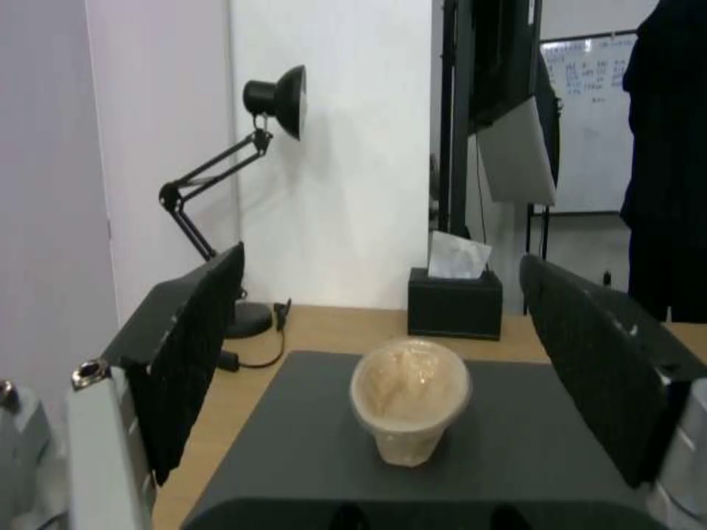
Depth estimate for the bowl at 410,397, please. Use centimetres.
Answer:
It's 53.3 centimetres away.
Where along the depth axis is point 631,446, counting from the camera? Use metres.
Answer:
Approximately 0.084 metres.
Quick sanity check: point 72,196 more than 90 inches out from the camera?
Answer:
no
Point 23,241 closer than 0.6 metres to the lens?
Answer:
no
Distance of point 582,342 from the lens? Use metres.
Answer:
0.099 metres or so.
